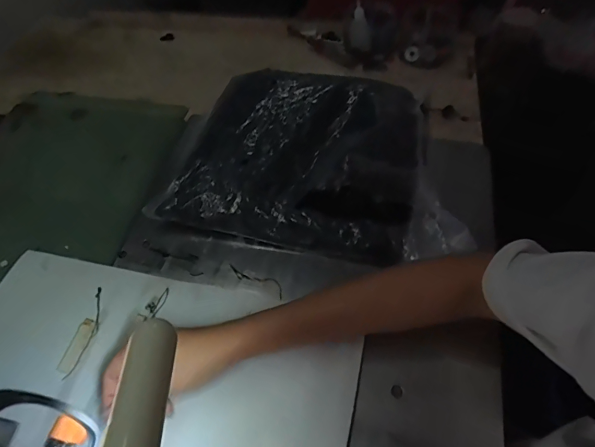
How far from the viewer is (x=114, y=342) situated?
0.404 meters

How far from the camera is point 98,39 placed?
712 millimetres

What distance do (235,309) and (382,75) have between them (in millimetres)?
434

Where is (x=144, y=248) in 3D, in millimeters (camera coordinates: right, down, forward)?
(-176, 29, 470)

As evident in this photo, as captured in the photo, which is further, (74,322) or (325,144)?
(325,144)

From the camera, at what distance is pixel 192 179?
463 millimetres

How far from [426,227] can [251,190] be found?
0.193 m

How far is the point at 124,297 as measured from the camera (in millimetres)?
432

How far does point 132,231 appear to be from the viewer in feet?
1.590

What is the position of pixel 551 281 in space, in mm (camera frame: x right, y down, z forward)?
(180, 41, 288)

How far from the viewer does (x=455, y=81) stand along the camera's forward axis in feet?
2.038

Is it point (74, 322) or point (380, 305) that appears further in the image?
point (74, 322)

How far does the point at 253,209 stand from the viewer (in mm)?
447

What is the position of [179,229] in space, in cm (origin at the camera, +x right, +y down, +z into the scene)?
(-13.7, 0.7, 47.5)

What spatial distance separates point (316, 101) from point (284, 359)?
0.309 m

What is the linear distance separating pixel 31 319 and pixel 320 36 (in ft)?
1.903

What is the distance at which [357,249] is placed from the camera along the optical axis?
0.426 metres

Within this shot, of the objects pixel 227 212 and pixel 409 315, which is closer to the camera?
pixel 409 315

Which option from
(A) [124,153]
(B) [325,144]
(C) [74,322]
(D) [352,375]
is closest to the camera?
(D) [352,375]

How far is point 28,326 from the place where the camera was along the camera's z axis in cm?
41.7

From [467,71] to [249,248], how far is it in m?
0.445

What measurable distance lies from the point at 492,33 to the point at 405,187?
0.545m

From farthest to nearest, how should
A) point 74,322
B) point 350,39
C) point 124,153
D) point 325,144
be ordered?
point 350,39
point 124,153
point 325,144
point 74,322
